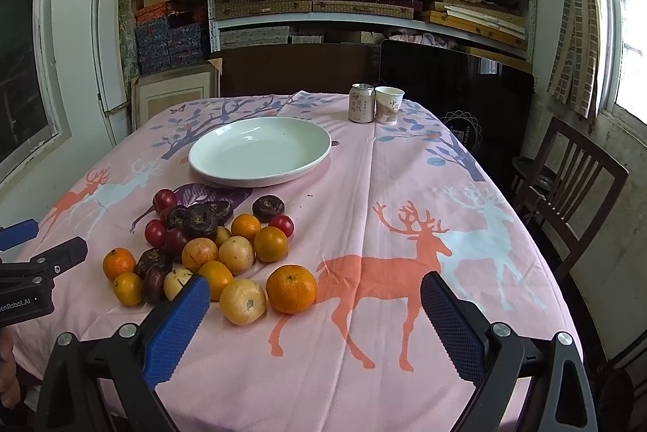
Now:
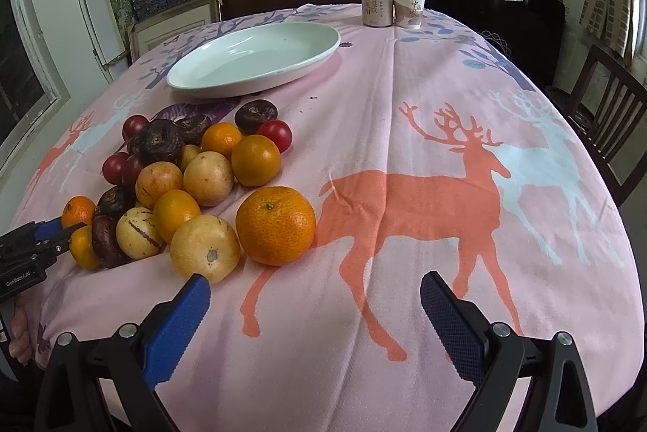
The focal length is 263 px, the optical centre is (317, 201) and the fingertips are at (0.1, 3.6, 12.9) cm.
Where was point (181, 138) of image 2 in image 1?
[216, 221]
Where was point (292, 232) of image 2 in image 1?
[305, 293]
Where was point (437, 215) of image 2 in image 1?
[394, 284]
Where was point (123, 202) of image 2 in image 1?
[165, 262]
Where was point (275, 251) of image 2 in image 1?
[294, 304]
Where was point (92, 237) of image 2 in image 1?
[145, 285]
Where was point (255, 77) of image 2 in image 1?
[267, 177]
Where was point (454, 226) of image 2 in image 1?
[405, 291]
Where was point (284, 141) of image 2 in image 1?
[288, 231]
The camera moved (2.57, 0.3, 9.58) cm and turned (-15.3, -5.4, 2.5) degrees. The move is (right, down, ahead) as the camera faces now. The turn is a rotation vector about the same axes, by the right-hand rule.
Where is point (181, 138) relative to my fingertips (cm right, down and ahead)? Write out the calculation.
In image 1: (216, 221)
Lens distortion: too large to triangulate
Estimated depth: about 19.2 cm
Right of the camera: about -11.2 cm
Down from the camera: about -5.2 cm
From the fingertips = (right, down, depth) - fingertips = (-11.2, -5.2, 19.2) - (0.1, 3.6, 12.9) = (-11.3, -8.8, 6.3) cm
Between the fingers? no
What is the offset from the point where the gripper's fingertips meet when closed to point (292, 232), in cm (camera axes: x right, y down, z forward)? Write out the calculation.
In image 1: (305, 293)
Lens distortion: small
With the camera's turn undone = (305, 293) rotated by (15.3, 5.4, -2.5) degrees = (332, 219)
Shift in x = 332 - 292 = 40 px
Pixels from centre = 332 - 317 = 15 px
Depth = (focal length * move right - pixels from centre * move ahead) / shift = (263 * 2.57 - 15 * 9.58) / 40 = (675.91 - 143.7) / 40 = 532.21 / 40 = 13.3 cm
Right of the camera = (x - centre x) * depth / focal length = (292 - 317) * 13.3 / 263 = -1.3 cm
Down from the camera = (y - centre y) * depth / focal length = (232 - 201) * 13.3 / 263 = 1.6 cm
From the fingertips = (right, down, depth) - fingertips = (-1.3, 1.6, 13.3) - (0.1, 3.6, 12.9) = (-1.4, -2.0, 0.4) cm
Between the fingers? no
